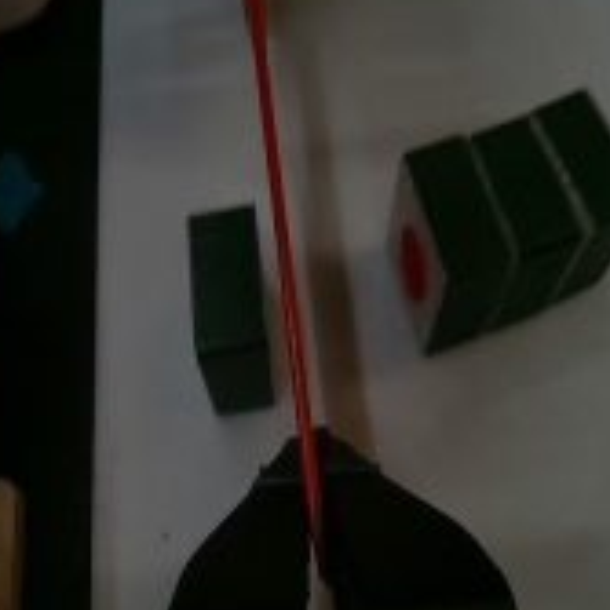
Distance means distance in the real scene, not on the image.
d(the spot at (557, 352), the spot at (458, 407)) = 1.5 inches
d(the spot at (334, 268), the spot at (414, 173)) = 1.7 inches
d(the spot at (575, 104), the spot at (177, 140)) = 5.6 inches
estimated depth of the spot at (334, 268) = 8.0 inches
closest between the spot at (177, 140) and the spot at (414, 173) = the spot at (414, 173)
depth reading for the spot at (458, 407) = 7.2 inches
